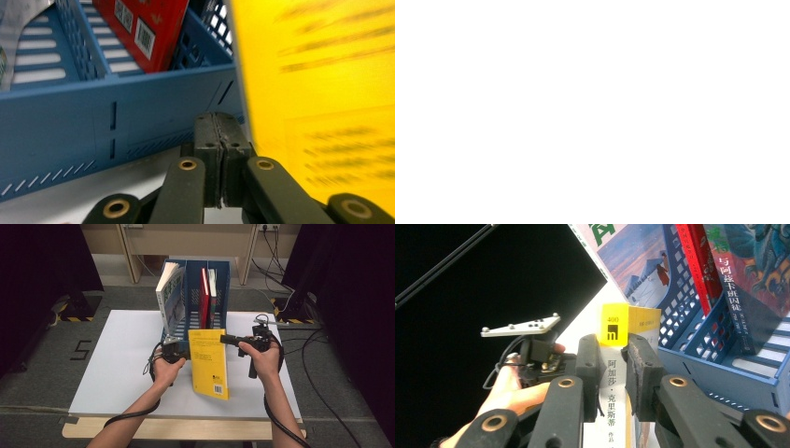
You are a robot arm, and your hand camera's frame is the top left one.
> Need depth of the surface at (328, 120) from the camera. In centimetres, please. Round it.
~9 centimetres.
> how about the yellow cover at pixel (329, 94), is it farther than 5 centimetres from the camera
Yes.
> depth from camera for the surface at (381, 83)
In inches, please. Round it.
~3 inches.
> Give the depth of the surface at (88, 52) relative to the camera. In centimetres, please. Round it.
~15 centimetres.
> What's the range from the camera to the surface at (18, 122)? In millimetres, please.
~94 millimetres.
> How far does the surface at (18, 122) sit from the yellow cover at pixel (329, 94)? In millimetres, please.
~133 millimetres.
